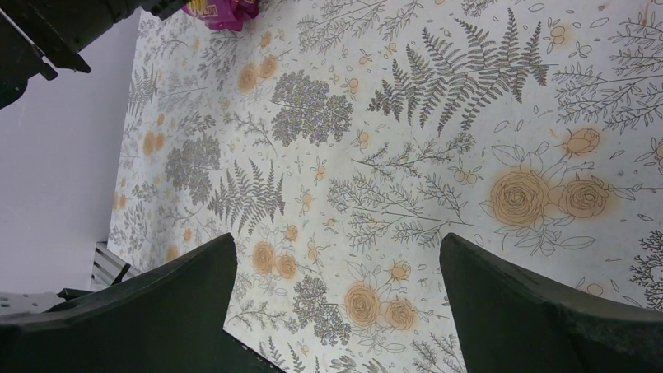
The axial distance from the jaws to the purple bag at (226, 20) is 15 in.
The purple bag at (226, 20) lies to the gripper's left.
